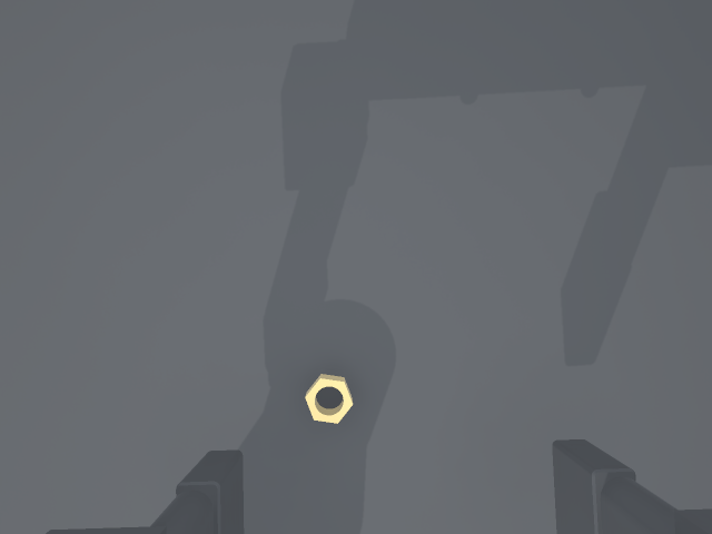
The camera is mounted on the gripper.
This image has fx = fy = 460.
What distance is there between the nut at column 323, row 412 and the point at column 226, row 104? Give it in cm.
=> My estimate is 10.2 cm.
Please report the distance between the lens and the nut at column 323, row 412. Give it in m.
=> About 0.144 m.
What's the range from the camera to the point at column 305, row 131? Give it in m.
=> It's roughly 0.150 m from the lens.
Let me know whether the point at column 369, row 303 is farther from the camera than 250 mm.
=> No
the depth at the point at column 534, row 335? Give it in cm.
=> The camera is 15.1 cm from the point at column 534, row 335.
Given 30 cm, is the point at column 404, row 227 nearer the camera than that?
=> Yes
